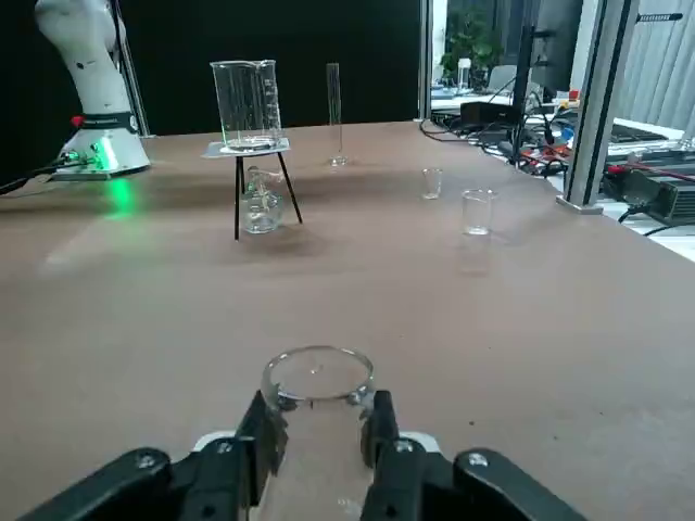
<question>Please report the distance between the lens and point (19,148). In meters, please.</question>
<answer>~1.013 m</answer>
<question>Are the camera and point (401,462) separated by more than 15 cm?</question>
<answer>No</answer>
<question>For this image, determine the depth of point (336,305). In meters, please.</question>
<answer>~0.458 m</answer>
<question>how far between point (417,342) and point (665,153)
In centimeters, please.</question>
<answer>~72.8 cm</answer>
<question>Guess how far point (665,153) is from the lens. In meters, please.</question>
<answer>~0.795 m</answer>
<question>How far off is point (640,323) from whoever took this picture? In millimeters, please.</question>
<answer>~404 mm</answer>
